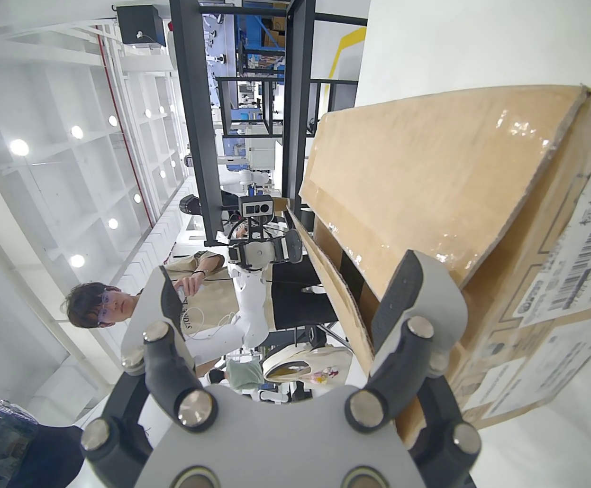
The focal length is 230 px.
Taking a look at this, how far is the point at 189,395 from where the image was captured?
0.058 metres

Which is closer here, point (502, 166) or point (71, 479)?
point (502, 166)

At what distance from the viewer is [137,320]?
0.082m

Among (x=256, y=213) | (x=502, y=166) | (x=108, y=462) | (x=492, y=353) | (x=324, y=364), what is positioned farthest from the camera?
(x=324, y=364)

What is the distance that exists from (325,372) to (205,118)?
147.7 cm

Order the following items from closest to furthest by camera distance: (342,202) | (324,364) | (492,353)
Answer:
(492,353) → (342,202) → (324,364)

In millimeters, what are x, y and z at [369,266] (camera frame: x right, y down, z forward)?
(54, 19, 171)

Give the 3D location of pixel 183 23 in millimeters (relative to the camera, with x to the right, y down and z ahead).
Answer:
(-292, -570, 542)

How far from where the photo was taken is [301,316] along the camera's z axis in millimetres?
919

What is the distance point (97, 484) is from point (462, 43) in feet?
2.601

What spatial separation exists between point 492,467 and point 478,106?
0.392m

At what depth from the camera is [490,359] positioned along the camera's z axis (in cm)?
12.8

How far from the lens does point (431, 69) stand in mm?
328

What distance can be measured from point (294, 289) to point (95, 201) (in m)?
5.326

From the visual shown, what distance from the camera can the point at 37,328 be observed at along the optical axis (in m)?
2.965

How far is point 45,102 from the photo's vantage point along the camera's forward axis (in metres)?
3.223

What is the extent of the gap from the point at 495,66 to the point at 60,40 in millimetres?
6174

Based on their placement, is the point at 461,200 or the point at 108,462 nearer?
the point at 108,462

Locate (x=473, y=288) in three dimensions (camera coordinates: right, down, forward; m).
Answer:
(0.091, 0.024, 0.116)

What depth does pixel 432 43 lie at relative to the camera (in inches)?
12.58

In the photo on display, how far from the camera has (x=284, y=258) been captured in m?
0.441

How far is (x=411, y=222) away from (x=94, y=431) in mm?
164

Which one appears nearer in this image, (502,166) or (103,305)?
(502,166)
